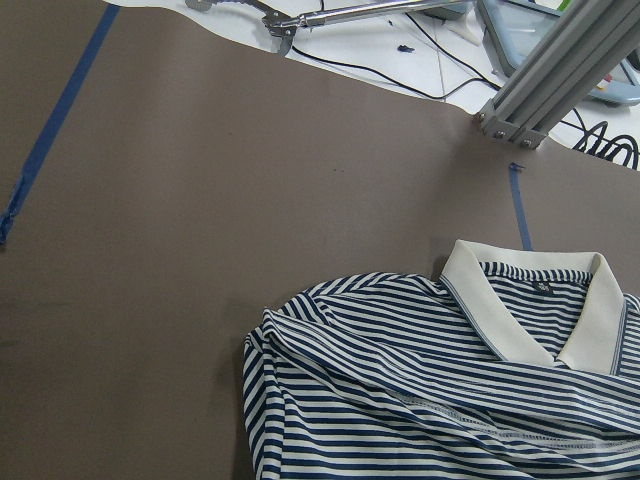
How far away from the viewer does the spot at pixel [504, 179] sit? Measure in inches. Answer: 18.0 in
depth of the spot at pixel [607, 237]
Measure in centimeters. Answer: 46.3 cm
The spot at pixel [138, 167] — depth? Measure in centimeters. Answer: 33.3 cm
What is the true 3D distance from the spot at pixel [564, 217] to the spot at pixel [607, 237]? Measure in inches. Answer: 2.0 in
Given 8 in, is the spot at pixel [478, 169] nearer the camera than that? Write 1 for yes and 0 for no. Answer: 0
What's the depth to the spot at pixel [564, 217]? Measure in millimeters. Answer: 457 mm
